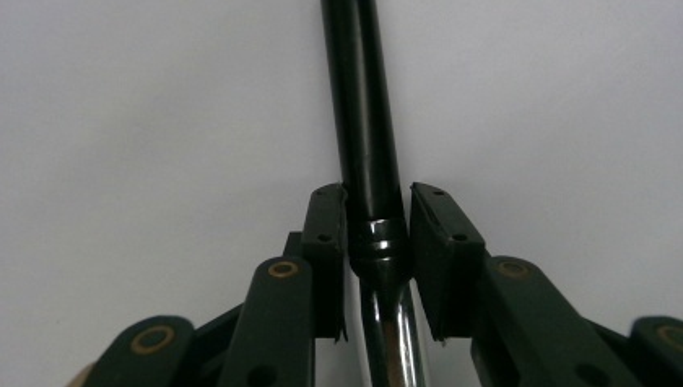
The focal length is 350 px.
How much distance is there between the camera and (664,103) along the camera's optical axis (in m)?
0.109

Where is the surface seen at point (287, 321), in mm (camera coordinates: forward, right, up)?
(57, -9, -21)

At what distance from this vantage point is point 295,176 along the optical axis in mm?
113

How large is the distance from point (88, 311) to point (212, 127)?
7.3 centimetres

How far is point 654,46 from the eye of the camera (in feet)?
0.360

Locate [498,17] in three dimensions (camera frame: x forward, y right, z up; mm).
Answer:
(112, 50, 56)

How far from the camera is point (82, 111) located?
0.116m

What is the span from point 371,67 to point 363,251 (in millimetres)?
44

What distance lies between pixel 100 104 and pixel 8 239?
54mm

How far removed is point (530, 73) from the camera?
0.365 ft

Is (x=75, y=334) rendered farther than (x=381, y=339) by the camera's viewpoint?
Yes

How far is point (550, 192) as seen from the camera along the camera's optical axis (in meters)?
0.110

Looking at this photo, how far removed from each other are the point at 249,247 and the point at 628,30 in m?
0.138

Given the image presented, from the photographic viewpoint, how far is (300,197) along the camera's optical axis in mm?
113

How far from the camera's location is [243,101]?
115 millimetres

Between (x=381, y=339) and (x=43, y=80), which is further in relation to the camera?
(x=43, y=80)

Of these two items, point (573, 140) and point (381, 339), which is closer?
point (381, 339)

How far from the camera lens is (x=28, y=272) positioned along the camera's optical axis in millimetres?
116

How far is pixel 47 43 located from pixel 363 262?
0.416 feet

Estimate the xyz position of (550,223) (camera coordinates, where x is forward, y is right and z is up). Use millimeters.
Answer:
(110, 66, -9)

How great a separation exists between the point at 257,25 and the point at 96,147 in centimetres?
6.7
